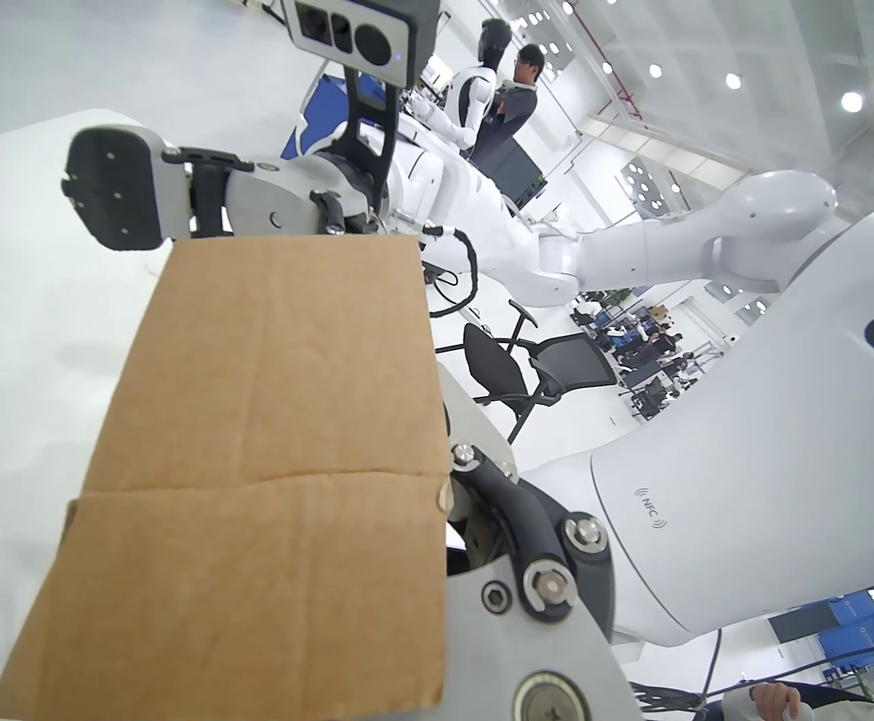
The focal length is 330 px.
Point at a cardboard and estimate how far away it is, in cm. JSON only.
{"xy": [253, 552], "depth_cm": 5.2}
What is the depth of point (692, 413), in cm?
32.5
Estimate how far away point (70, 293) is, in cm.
28.4
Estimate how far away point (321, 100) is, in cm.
115.8
